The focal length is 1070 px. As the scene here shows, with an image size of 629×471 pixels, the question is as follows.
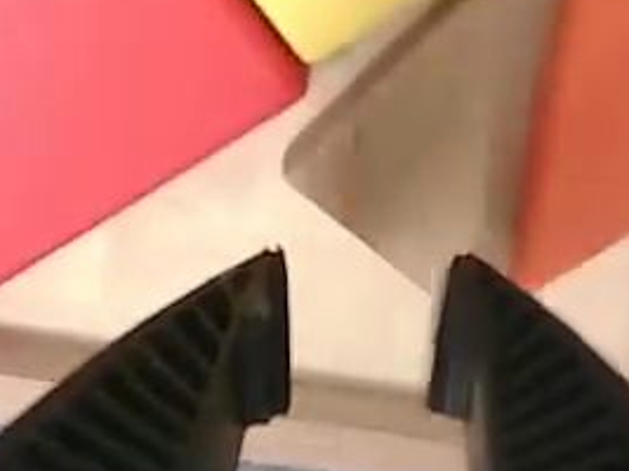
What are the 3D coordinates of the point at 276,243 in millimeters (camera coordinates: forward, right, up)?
(143, -5, -1)

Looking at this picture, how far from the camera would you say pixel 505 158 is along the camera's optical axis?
129 mm

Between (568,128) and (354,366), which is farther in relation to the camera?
(354,366)

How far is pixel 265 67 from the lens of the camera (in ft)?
0.397

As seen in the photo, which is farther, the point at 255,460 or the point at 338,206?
the point at 255,460

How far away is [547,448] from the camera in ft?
0.315

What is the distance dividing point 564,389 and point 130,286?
0.068 m

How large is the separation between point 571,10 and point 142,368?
59 mm

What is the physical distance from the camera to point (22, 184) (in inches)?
5.23

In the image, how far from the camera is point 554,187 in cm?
12.7

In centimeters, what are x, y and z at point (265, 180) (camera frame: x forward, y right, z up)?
(13.8, -0.6, 0.7)

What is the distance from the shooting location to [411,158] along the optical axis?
13.0cm

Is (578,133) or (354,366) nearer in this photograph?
(578,133)

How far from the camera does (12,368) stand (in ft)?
0.494

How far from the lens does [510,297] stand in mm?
115

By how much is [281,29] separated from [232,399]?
4.0 centimetres

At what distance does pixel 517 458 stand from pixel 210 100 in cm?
5.4

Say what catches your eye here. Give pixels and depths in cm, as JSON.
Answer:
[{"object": "red triangle", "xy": [29, 3], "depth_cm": 11.9}]
